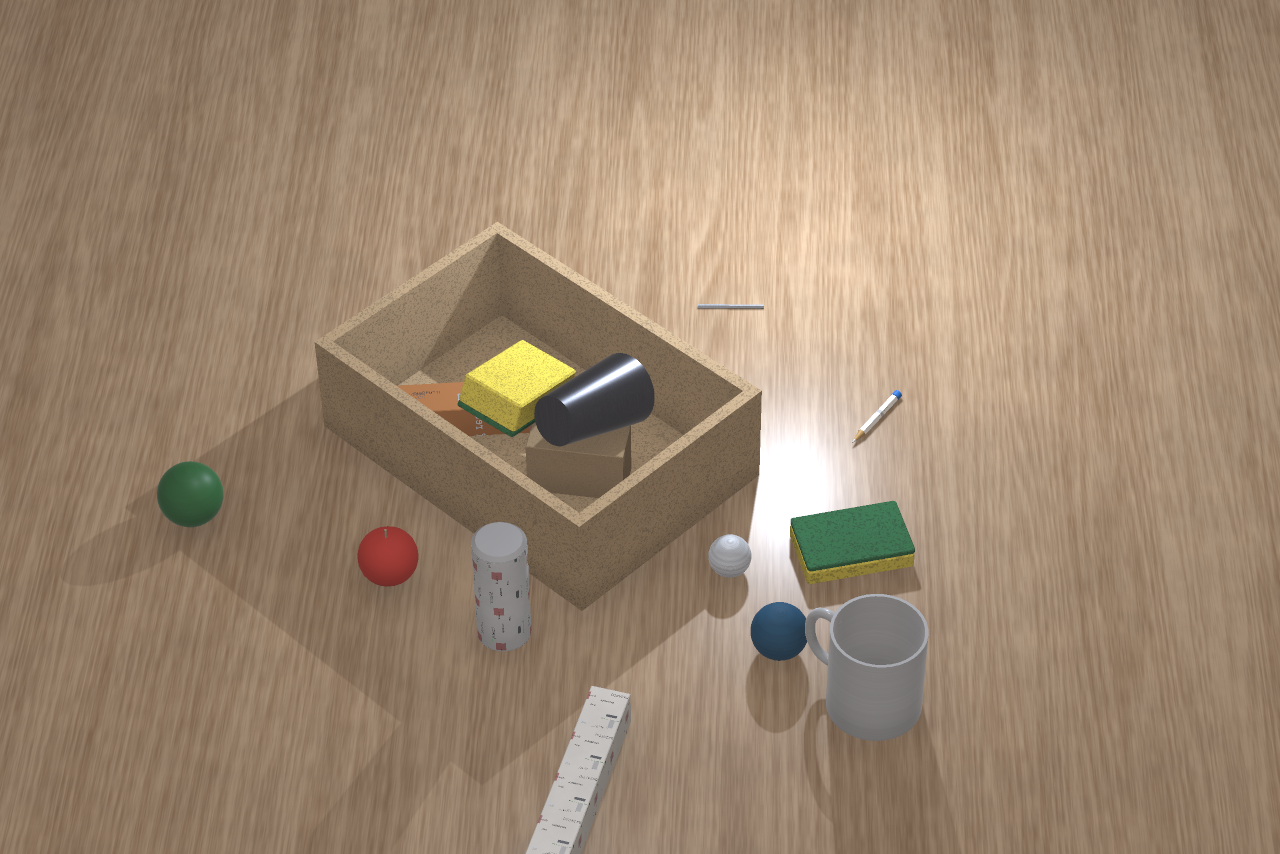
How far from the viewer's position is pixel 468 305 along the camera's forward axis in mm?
3170

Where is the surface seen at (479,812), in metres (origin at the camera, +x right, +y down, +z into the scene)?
(-0.148, 0.356, 2.739)

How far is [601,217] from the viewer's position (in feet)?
10.975

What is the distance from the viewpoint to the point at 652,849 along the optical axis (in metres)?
2.707

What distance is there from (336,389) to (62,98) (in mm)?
691

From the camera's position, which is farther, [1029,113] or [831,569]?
[1029,113]

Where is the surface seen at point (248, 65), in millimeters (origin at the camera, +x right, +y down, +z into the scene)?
(-469, -433, 3552)

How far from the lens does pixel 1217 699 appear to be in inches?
111.41

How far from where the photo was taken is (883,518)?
9.743ft

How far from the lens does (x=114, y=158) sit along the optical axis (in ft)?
11.245

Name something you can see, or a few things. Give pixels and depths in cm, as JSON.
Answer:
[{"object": "ball", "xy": [729, 556], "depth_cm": 291.8}]

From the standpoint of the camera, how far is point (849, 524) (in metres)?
2.964

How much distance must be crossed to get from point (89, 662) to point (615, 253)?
30.91 inches

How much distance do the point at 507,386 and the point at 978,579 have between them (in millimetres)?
508

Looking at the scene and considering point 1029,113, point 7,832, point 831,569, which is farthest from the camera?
point 1029,113

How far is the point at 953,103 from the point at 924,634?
0.931 metres

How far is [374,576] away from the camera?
291.4 centimetres

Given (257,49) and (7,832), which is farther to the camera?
(257,49)
